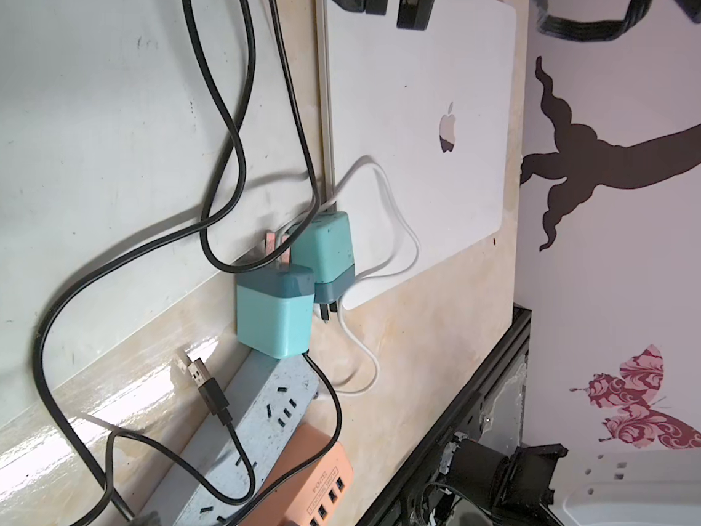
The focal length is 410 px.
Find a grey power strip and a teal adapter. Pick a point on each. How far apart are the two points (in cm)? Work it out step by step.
Grey power strip: at (270, 392), depth: about 23.6 cm
Teal adapter: at (274, 292), depth: about 21.7 cm
Gap across the image: about 5.3 cm
Depth gap = 23.6 - 21.7 = 1.9 cm
Straight-line distance = sqrt(gap across the image^2 + depth gap^2) = sqrt(5.3^2 + 1.9^2) = 5.6 cm
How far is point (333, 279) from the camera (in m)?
0.251
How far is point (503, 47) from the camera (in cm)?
42.1
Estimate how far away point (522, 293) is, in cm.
71.2
